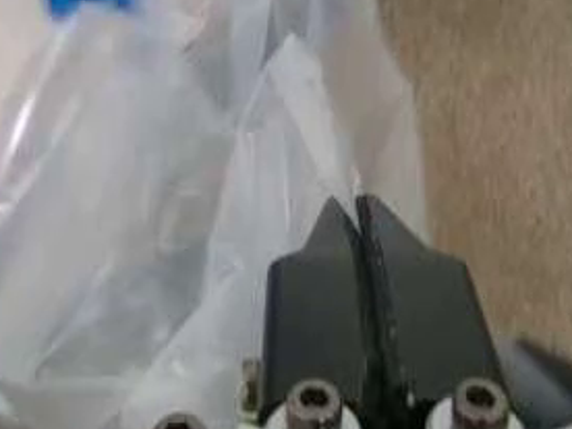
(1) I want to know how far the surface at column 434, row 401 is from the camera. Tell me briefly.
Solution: Approximately 9cm.
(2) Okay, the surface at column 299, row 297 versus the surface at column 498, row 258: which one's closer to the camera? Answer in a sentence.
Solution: The surface at column 299, row 297 is in front.
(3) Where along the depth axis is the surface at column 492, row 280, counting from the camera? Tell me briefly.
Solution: About 49cm.
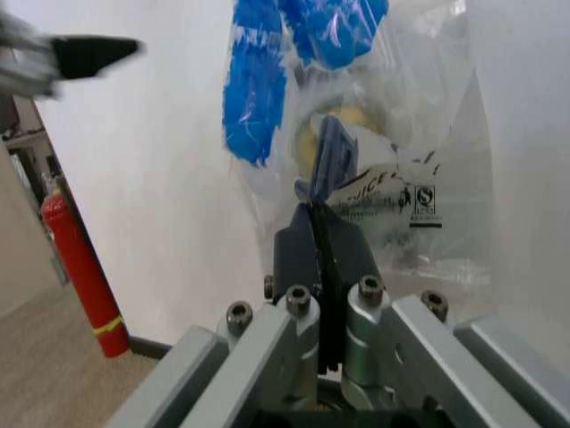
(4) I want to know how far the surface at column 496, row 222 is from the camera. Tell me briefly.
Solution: Approximately 36cm.
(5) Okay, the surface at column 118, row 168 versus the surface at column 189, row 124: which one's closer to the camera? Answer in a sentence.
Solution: The surface at column 189, row 124 is in front.
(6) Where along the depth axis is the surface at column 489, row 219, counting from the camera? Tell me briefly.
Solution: About 36cm.
